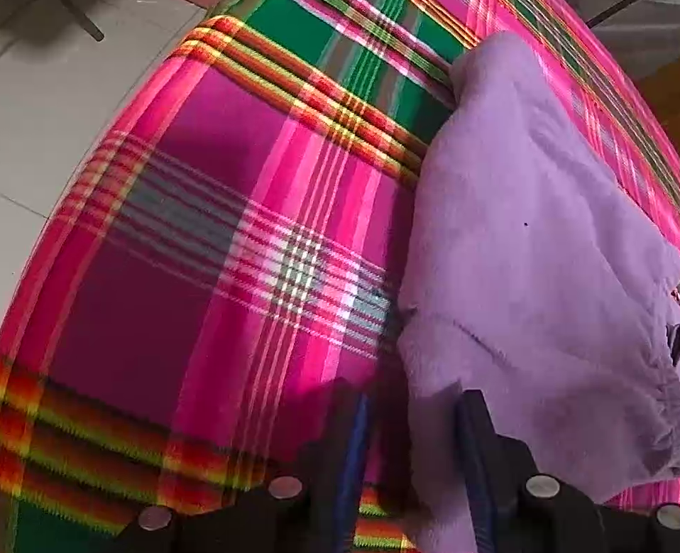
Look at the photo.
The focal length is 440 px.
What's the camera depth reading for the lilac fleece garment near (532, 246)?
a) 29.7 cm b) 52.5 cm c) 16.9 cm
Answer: c)
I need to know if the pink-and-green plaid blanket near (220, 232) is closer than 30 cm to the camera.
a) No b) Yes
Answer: b)
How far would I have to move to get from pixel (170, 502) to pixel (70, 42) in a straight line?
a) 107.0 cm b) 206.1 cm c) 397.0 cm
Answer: a)
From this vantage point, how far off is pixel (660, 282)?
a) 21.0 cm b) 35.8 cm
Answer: a)
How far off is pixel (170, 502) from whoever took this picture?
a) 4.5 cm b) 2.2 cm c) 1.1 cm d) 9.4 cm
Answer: d)
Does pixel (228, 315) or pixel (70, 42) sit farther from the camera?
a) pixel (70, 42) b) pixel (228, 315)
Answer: a)
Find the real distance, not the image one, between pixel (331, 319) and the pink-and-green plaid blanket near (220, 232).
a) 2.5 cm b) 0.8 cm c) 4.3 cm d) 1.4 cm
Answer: c)
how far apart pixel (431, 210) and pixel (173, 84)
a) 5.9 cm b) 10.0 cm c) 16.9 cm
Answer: b)
